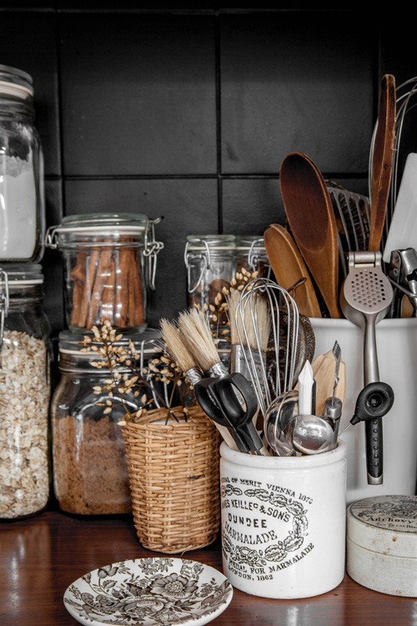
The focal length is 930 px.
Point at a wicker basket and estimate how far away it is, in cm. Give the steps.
Position in the image: (173, 481)
Edge pixels: (163, 409), (180, 551)
Size in the image = √((180 − 163)² + (551 − 409)²) = 143 px
Actual size ≈ 10.9 cm
Depth = focal length × actual size / size in the image = 930 × 10.9 / 143 = 70.9 cm
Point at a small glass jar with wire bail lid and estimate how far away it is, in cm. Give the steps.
Position in the image: (96, 425)
Edge pixels: (82, 513), (119, 336)
Size in the image = √((119 − 82)² + (513 − 336)²) = 181 px
Actual size ≈ 15.2 cm
Depth = focal length × actual size / size in the image = 930 × 15.2 / 181 = 78.1 cm
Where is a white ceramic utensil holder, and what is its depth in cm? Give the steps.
Position in the image: (283, 522)
Edge pixels: (280, 456), (287, 597)
Size in the image = √((287 − 280)² + (597 − 456)²) = 141 px
Actual size ≈ 9.7 cm
Depth = focal length × actual size / size in the image = 930 × 9.7 / 141 = 64.0 cm
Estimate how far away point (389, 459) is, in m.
0.729
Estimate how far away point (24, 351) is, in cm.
79.1
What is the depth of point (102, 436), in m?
0.777
